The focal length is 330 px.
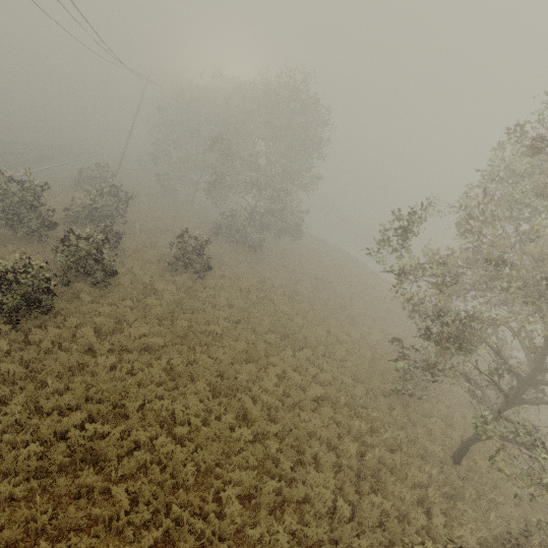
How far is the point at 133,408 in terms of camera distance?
9372mm

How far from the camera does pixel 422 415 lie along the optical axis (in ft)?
50.0

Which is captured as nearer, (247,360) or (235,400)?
(235,400)

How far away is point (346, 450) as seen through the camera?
35.8 feet

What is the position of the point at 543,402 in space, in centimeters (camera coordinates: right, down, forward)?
(910, 435, 1118)

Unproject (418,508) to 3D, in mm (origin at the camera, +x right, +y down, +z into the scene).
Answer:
(4359, 7116, 9789)

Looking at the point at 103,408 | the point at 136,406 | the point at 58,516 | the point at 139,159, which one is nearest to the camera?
the point at 58,516

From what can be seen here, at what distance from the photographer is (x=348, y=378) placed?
1482 centimetres

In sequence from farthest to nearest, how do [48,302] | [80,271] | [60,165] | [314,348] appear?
[60,165], [314,348], [80,271], [48,302]

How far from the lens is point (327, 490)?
8.84m

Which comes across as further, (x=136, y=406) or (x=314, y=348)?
(x=314, y=348)

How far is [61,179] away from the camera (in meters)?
29.2

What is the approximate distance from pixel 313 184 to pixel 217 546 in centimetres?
3043

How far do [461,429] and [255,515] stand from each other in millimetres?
10993

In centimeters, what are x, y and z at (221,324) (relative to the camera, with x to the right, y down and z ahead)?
(-253, 244, 1535)

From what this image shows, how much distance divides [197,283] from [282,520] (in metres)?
12.5

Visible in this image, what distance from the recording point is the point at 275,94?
2795cm

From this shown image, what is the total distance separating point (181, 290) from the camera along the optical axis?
57.9ft

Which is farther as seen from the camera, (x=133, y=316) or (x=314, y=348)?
(x=314, y=348)

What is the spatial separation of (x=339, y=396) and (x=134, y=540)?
9.33m

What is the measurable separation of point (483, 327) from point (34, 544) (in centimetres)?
1293
